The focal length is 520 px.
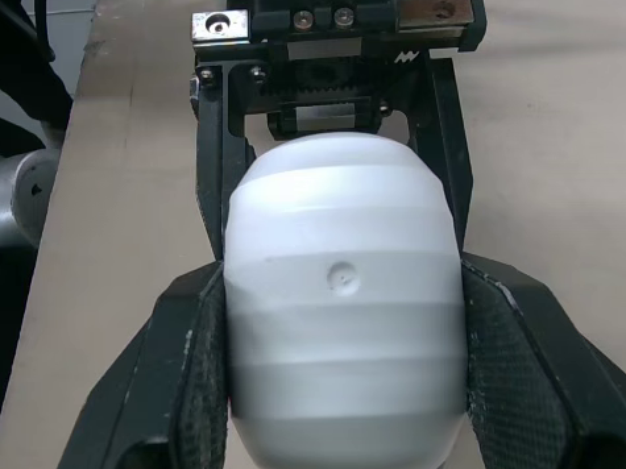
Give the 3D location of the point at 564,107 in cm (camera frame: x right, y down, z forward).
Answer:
(10.3, -5.2, 21.1)

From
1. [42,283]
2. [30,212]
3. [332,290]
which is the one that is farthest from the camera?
[30,212]

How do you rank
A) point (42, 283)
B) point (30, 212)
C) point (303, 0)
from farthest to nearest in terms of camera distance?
point (30, 212), point (42, 283), point (303, 0)

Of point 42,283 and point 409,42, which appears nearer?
point 409,42

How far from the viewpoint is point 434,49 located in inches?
5.15

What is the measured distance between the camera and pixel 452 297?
8.8cm

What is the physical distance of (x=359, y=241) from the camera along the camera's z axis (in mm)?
83

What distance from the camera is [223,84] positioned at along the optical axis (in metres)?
0.14

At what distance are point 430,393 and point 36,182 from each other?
0.35m

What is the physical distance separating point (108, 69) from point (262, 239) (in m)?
0.20

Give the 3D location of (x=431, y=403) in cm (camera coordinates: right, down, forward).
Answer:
(1.8, 2.7, 8.2)

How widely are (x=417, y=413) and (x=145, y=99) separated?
0.20 m

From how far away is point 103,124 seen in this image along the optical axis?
0.757 ft

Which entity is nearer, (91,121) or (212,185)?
(212,185)

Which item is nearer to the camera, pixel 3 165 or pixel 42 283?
pixel 42 283

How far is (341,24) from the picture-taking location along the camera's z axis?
11.8 cm

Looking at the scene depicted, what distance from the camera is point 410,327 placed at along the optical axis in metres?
0.08

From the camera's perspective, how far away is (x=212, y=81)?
0.445 ft

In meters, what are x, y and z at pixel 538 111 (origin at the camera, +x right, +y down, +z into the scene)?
(0.092, -0.050, 0.211)

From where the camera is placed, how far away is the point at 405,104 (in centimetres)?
14.7

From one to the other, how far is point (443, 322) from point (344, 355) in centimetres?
1.8

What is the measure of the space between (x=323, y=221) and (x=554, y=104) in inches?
6.64

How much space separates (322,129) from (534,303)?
0.342 feet
